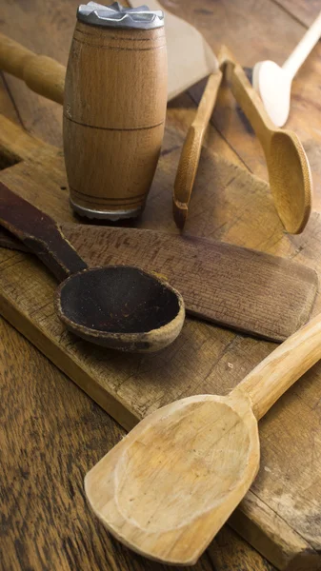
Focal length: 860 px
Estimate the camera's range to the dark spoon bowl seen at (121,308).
around 453 mm
